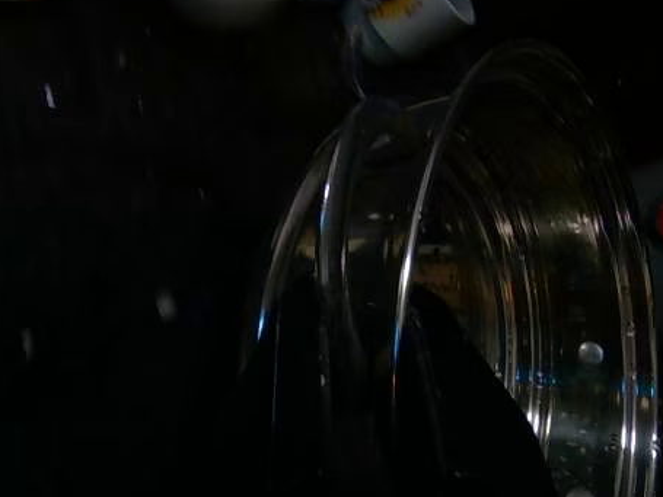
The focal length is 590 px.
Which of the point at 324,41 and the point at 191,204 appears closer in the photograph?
the point at 191,204

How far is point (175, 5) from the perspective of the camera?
0.276 m

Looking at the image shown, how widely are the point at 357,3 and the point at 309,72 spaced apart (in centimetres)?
10.0

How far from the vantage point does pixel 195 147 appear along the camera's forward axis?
273 millimetres

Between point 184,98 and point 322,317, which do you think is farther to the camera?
point 184,98

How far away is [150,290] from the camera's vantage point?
23.1 cm

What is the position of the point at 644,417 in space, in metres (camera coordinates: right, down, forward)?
(0.104, 0.056, 0.203)

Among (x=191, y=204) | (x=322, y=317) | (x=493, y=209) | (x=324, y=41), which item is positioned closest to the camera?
(x=322, y=317)

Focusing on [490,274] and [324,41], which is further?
[324,41]

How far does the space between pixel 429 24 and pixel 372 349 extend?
0.391 m

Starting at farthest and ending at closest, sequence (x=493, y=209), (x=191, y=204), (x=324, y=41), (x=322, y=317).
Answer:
(x=324, y=41) → (x=191, y=204) → (x=493, y=209) → (x=322, y=317)

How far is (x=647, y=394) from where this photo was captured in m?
0.205

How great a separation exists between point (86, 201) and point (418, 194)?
0.531ft

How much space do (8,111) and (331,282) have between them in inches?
6.63

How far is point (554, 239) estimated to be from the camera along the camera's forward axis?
21.1cm

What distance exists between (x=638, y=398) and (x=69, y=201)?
0.692ft

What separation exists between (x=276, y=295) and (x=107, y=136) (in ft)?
0.523

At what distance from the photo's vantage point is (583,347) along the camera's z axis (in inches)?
8.38

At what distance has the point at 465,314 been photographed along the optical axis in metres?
0.208

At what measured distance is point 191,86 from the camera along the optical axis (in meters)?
0.281

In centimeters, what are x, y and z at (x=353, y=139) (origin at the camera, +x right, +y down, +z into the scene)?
(0.4, -2.0, 10.8)

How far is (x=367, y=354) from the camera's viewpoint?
0.088 meters

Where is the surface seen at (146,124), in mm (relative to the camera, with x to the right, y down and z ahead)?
(-81, -55, 252)
